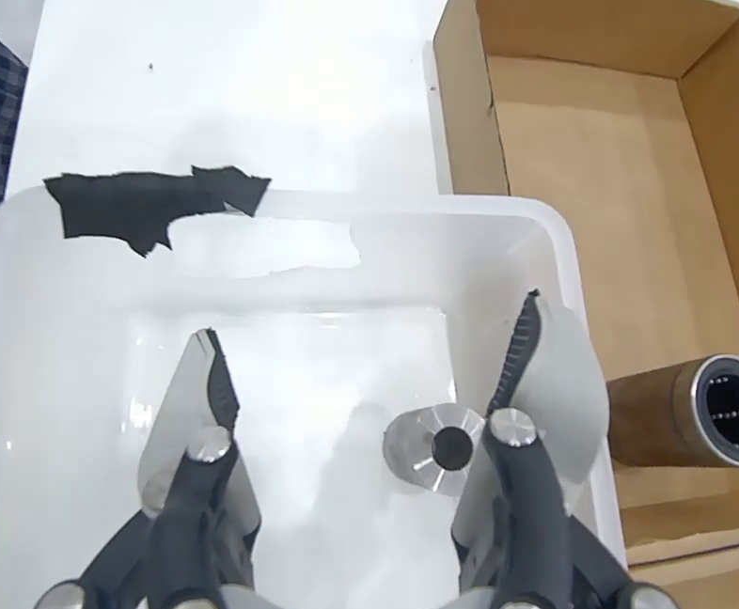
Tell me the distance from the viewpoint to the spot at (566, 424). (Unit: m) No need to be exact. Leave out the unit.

0.09

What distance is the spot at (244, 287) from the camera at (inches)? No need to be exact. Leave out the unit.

9

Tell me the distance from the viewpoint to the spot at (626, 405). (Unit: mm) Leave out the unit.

226

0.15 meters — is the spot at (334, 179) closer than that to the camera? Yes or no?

No

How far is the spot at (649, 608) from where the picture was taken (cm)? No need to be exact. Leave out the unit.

6

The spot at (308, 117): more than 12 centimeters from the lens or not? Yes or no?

Yes

